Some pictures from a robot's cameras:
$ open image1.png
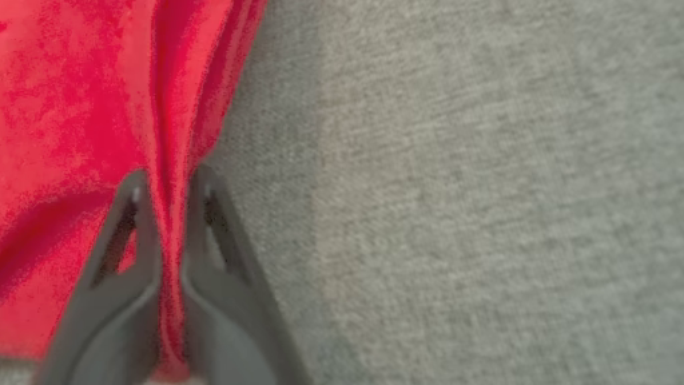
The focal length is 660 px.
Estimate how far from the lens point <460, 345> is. 100 mm.
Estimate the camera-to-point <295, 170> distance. 115 mm, roughly.
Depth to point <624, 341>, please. About 96 mm from the camera.
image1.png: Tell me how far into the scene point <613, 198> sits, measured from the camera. The camera is 103 mm from point <613, 198>.
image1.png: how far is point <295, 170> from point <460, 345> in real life About 37 mm.
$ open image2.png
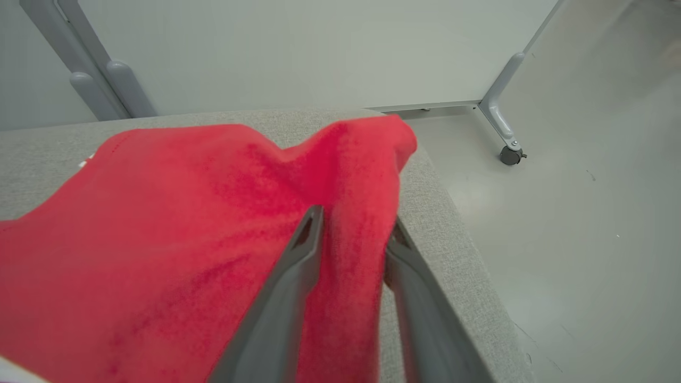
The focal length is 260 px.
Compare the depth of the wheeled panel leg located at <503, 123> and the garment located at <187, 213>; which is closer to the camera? I'd say the garment.
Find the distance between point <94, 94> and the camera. 457 mm, roughly.
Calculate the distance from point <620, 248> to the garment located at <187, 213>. It's about 973 mm.
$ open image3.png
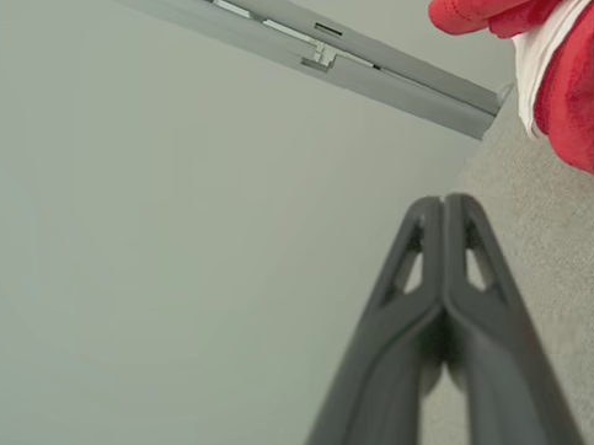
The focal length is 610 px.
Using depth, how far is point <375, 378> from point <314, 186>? Roughly 756 mm in a straight line.
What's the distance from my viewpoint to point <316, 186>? 821 mm, roughly.
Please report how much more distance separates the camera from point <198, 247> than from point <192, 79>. Point <198, 247> is farther by 127 mm.
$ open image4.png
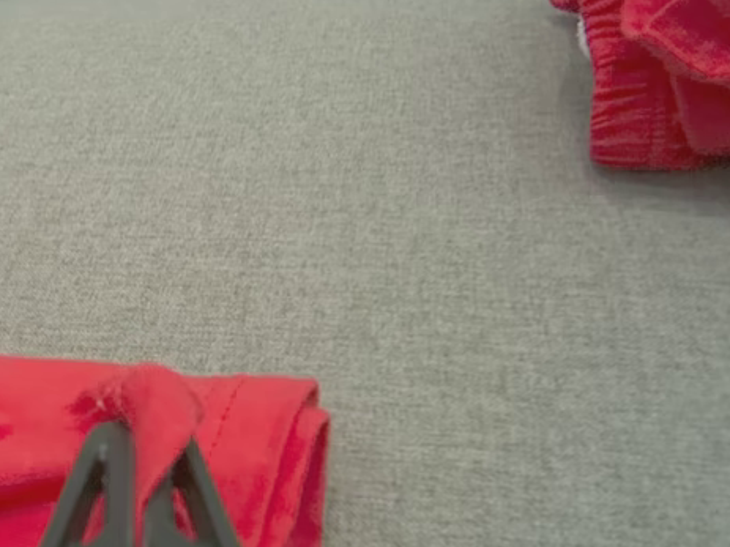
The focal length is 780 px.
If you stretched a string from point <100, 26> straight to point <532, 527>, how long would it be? ~265 mm
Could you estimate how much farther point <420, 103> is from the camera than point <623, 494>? Estimated 100 mm.
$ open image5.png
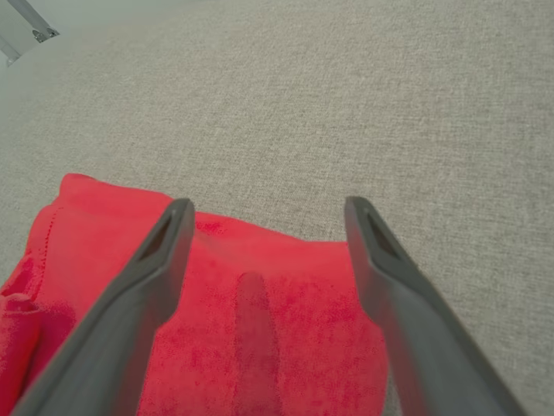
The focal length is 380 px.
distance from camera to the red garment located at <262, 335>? Somewhere near 146 mm.
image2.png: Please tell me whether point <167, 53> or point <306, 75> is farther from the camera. The farther one is point <306, 75>.
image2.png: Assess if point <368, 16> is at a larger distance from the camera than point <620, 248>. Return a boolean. False
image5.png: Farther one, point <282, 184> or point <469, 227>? I'd go with point <282, 184>.
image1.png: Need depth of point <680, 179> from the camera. It's roughly 102 mm from the lens.
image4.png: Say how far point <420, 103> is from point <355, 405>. Around 119 mm, point to point.
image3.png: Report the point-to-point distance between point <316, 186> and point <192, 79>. 206 mm or so.
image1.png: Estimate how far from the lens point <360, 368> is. The depth is 102 mm.
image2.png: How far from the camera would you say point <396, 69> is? Roughly 607 mm.
